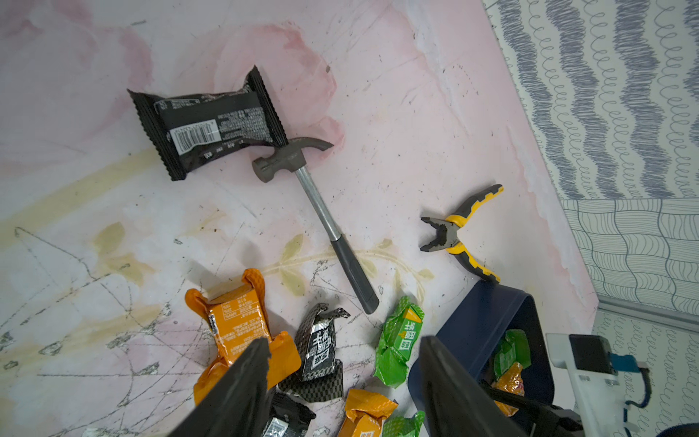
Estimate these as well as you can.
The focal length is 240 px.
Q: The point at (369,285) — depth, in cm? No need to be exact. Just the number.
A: 24
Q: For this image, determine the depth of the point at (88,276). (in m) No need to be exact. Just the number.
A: 0.14
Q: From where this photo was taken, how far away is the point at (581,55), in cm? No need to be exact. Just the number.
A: 36
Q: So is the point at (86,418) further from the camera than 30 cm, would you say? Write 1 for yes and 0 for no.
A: 0
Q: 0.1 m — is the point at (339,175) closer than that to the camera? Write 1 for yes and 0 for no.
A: 0
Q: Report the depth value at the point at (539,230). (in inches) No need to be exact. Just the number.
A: 18
